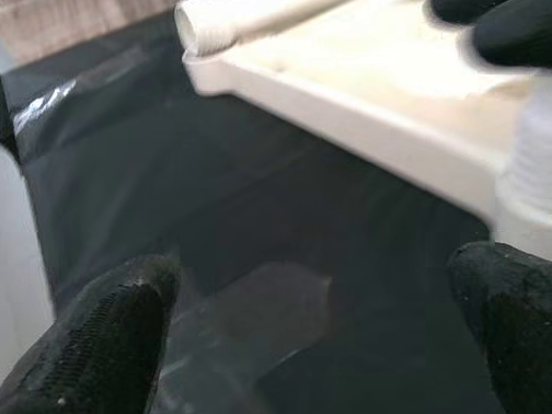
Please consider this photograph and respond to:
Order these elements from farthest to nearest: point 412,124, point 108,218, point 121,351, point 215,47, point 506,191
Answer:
point 215,47, point 108,218, point 412,124, point 506,191, point 121,351

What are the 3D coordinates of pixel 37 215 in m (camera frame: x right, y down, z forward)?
(-0.193, 0.007, 0.368)

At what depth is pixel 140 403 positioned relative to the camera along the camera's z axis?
76 millimetres

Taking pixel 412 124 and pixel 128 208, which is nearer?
pixel 412 124

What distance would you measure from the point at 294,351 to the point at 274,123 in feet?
0.721

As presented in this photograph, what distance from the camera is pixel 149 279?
3.39 inches

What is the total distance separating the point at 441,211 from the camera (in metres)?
0.250

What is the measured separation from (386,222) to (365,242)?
18 mm

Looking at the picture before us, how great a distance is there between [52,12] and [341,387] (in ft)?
5.033

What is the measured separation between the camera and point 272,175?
1.058ft

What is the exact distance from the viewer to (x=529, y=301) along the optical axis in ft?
0.236

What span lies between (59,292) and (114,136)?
201mm

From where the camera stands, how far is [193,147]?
1.271 ft

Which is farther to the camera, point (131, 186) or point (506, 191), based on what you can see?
point (131, 186)

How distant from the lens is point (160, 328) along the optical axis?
8.7 centimetres

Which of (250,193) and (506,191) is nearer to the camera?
(506,191)

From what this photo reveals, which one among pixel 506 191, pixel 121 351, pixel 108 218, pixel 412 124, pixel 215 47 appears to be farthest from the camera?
pixel 215 47

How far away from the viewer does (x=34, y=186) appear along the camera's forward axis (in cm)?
40.7

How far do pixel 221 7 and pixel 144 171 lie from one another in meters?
0.196

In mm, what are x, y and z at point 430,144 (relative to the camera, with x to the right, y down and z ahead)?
(84, -34, 242)

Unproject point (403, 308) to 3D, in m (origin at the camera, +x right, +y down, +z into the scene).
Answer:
(0.061, 0.049, 0.212)

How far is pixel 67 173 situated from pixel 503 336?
405 millimetres

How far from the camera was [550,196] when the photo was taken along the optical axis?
0.575ft
